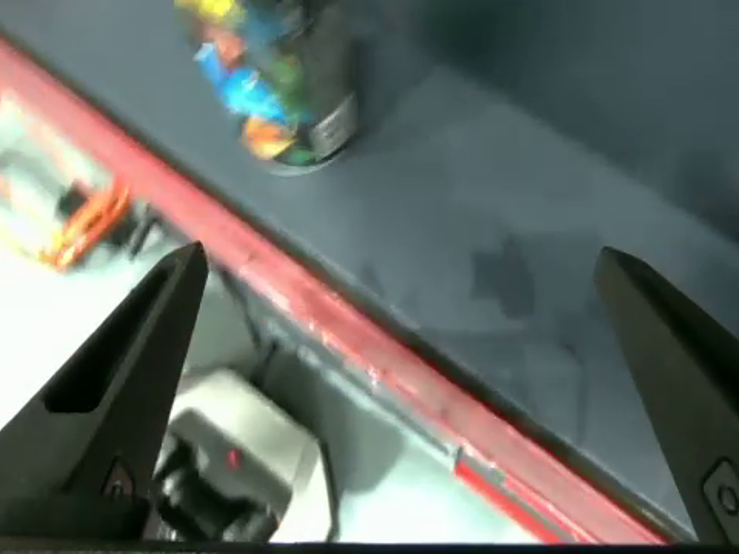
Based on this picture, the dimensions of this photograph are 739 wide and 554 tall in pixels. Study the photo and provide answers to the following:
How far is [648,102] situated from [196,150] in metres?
0.271

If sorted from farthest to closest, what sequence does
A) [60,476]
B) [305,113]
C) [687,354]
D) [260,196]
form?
[260,196] > [305,113] > [687,354] > [60,476]

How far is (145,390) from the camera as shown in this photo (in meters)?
0.089

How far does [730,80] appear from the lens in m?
0.291

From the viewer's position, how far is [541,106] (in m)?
0.296

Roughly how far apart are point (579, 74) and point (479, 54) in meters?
0.061

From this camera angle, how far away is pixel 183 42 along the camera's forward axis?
1.081ft

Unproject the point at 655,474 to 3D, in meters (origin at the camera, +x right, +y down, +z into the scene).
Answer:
(0.141, 0.098, 0.245)

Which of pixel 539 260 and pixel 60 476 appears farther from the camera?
pixel 539 260

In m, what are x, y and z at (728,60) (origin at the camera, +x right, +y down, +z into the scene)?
(0.215, -0.129, 0.294)

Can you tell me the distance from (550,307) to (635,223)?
0.067 meters

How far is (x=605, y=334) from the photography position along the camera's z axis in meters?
0.261

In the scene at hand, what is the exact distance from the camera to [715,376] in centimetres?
8.4

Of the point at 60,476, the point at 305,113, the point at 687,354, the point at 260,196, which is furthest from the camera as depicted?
the point at 260,196

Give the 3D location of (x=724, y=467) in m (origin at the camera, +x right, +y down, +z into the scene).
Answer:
(0.057, 0.030, 0.079)

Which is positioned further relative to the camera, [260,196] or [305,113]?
[260,196]

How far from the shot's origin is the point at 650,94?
11.52 inches

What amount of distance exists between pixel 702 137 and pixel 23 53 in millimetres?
443

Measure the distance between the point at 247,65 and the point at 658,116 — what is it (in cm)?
23.4

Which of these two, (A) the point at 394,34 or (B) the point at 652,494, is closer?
(B) the point at 652,494

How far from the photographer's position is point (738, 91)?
0.948 feet

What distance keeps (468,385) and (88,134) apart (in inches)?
11.24

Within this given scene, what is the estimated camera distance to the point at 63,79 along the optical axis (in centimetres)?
33.4
